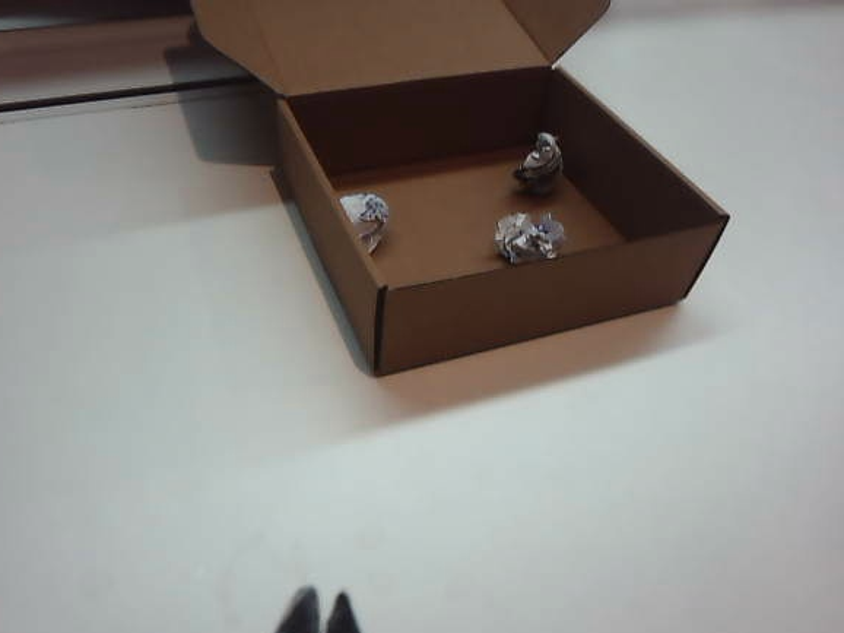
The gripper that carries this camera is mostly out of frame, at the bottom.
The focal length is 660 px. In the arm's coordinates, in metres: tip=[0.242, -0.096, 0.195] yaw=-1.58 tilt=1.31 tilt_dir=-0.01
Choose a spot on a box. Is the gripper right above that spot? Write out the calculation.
Box: at (522, 313)
Spot straight below the gripper: below the image
Gap right in the image ~ 0.083 m
Gap up in the image ~ 0.230 m
Image right, in the arm's axes = (cos(yaw), sin(yaw)) = (cos(-1.58), sin(-1.58)) = (-0.009, -1.000)
Image up, in the arm's axes = (-sin(yaw), cos(yaw)) = (1.000, -0.009)
Move = gap right * image right + gap up * image up = 0.083 * (-0.009, -1.000) + 0.230 * (1.000, -0.009) = (0.229, -0.085) m
Goal = tip + move = (0.242, -0.096) + (0.229, -0.085) = (0.471, -0.181) m
Distance to move = sqrt(0.229**2 + (-0.085)**2) = 0.244 m
Lined up (within 0.02 m)? 0.244 >= 0.02, so no
